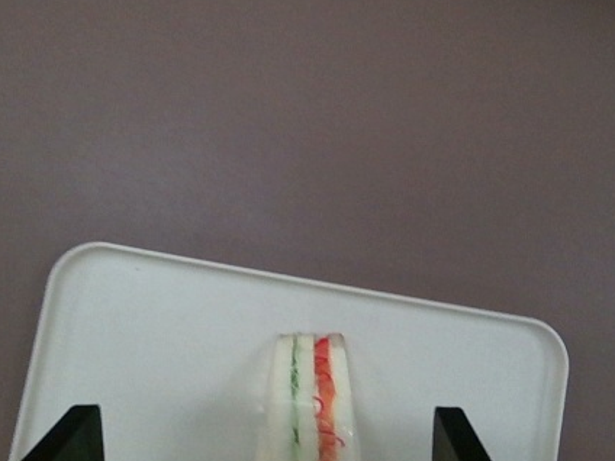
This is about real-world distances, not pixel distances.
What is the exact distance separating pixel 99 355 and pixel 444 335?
0.249 meters

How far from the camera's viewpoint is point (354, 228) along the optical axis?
42.2cm

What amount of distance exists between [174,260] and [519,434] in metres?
0.285

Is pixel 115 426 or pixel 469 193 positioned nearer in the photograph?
pixel 115 426

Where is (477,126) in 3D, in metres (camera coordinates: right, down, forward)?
(0.134, -0.081, 0.440)

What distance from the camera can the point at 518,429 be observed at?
0.414 m

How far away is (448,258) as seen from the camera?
0.426 m

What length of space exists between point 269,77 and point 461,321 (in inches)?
9.24

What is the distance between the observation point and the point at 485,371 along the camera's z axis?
41.7 centimetres

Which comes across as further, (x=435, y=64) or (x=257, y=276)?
(x=435, y=64)

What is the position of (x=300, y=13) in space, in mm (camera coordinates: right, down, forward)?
(-5, -168, 436)

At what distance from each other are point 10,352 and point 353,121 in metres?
0.297

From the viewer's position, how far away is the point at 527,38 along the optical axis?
0.452 metres

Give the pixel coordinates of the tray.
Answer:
[138,329]

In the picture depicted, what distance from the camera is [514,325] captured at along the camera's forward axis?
0.423m

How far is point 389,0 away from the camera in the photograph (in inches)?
17.49

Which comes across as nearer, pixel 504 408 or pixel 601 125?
pixel 504 408

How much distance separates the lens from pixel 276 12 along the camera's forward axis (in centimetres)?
43.5
